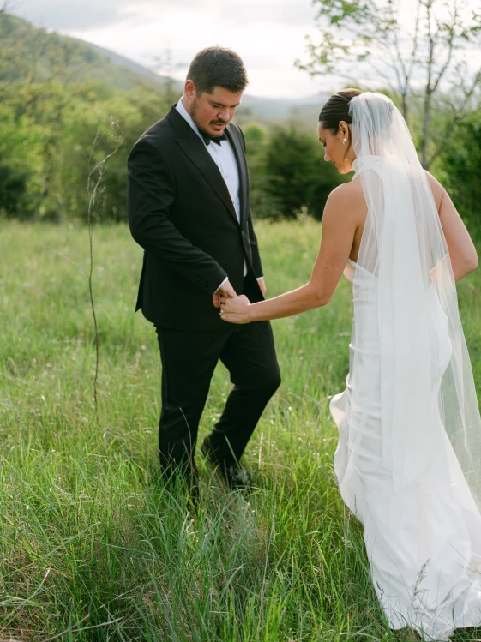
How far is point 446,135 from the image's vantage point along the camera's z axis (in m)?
8.06

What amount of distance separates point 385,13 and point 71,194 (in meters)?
18.3

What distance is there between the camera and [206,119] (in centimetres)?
327

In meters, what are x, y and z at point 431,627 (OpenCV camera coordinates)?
(0.74, 1.18, 2.36)

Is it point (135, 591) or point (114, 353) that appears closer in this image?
point (135, 591)

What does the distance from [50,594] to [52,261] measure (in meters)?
7.01

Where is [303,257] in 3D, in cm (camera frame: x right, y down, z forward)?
(99, -99, 956)

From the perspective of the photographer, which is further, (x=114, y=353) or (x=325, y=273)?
(x=114, y=353)

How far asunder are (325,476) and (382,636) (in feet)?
3.86

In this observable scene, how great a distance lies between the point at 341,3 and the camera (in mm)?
7294

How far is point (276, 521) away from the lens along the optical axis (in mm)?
2978

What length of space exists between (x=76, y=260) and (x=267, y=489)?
21.2ft

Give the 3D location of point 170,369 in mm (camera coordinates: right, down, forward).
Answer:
(-400, 279, 3487)

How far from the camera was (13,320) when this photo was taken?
601 centimetres

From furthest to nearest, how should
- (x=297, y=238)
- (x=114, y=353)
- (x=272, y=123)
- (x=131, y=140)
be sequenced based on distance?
(x=272, y=123) > (x=131, y=140) > (x=297, y=238) > (x=114, y=353)

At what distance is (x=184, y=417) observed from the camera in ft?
11.2

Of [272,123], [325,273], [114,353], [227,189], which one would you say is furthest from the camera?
[272,123]

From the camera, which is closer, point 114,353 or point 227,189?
point 227,189

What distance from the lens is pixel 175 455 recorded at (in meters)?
3.53

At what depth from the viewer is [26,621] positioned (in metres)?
2.27

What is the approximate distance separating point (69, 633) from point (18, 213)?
19.4 m

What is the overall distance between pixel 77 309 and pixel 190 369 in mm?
3694

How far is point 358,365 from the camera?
9.16 ft
